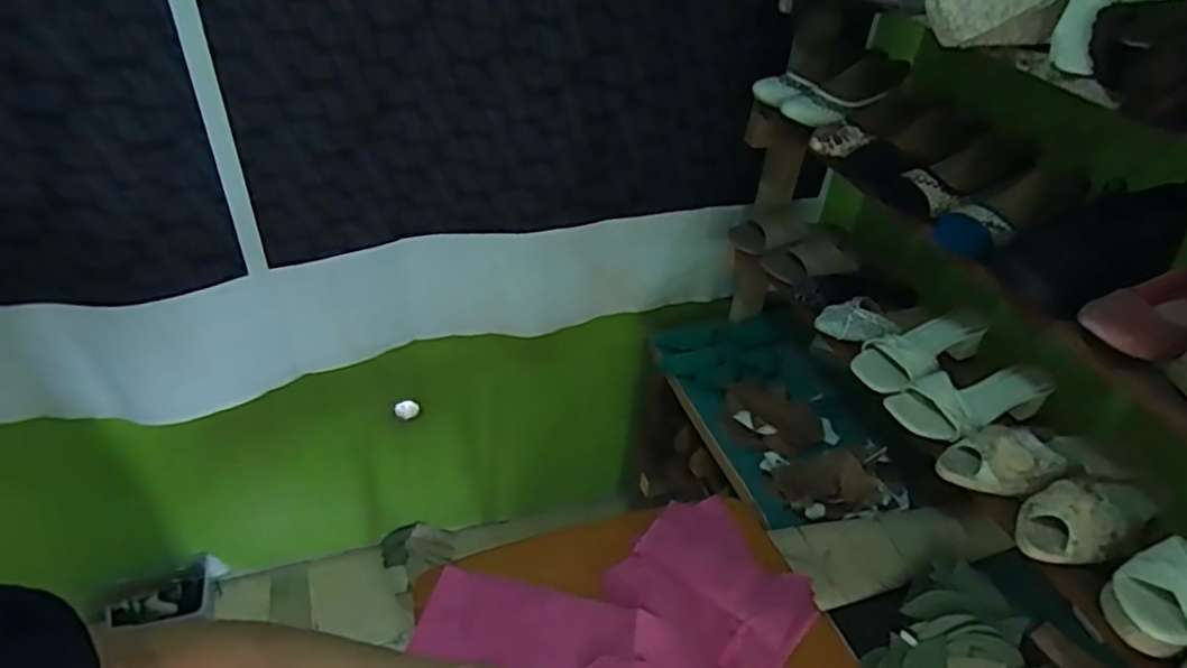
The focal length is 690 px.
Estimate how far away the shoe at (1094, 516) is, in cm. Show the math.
Edge pixels: (1017, 516), (1155, 516)
Actual size parallel to the image plane ≈ 16.1 cm
Size in pixels = 1155 − 1017 = 138 px
Distance from the camera = focal length × actual size / size in pixels = 690 × 16.1 / 138 = 80.5 cm
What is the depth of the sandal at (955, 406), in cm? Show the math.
Edge pixels: (898, 422), (1048, 374)
Actual size parallel to the image plane ≈ 21.6 cm
Size in pixels = √((1048 − 898)² + (422 − 374)²) = 157 px
Distance from the camera = focal length × actual size / size in pixels = 690 × 21.6 / 157 = 94.9 cm
